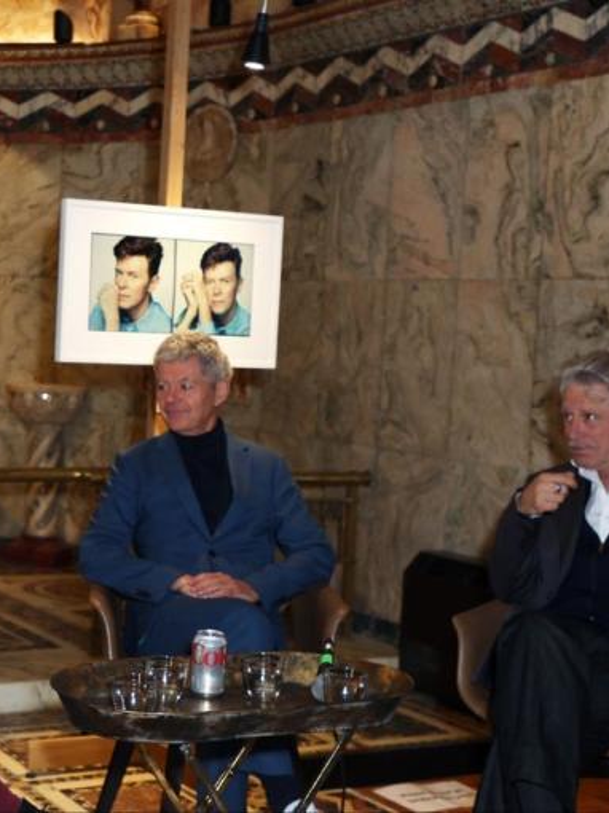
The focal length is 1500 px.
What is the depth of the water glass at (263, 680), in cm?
365.8
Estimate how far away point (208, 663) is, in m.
3.633
